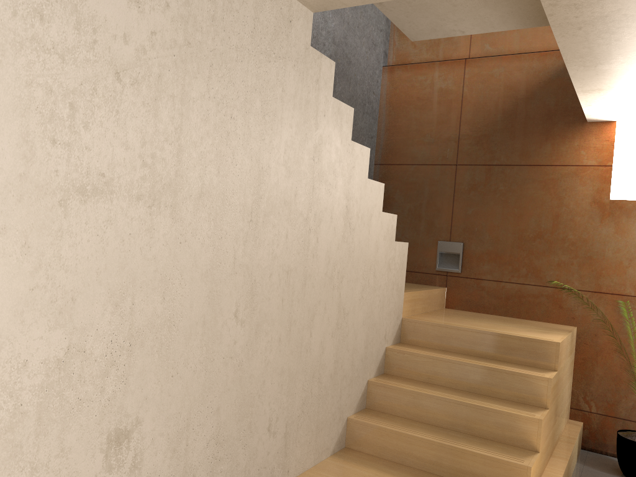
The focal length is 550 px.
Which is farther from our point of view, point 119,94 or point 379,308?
point 379,308

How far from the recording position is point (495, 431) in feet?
10.2

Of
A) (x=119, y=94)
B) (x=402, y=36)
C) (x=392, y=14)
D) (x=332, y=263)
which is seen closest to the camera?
(x=119, y=94)

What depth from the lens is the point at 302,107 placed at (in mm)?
2643

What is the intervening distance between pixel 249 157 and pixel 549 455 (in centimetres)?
263

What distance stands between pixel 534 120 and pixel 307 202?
2.65 meters

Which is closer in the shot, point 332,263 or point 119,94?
point 119,94

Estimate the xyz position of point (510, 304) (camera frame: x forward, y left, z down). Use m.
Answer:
(4.54, -1.58, 0.54)

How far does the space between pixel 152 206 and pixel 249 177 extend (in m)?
0.55

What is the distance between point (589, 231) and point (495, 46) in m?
1.79

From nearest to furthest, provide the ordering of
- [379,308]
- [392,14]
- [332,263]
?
[332,263] → [392,14] → [379,308]

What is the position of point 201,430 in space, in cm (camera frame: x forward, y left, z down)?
(219, 46, 76)

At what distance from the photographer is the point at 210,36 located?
2065mm

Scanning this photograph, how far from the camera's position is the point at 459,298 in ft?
15.6

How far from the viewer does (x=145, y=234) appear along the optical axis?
1.87 m

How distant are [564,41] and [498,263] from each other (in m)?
2.22

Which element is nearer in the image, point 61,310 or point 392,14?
point 61,310

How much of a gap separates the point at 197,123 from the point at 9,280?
87 cm

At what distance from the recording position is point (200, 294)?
83.8 inches

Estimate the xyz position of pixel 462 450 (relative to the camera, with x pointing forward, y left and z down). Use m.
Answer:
(2.95, -0.77, 1.14)

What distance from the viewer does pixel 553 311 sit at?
437cm

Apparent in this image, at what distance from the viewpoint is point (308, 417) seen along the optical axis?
9.54 ft

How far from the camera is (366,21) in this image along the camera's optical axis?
486cm
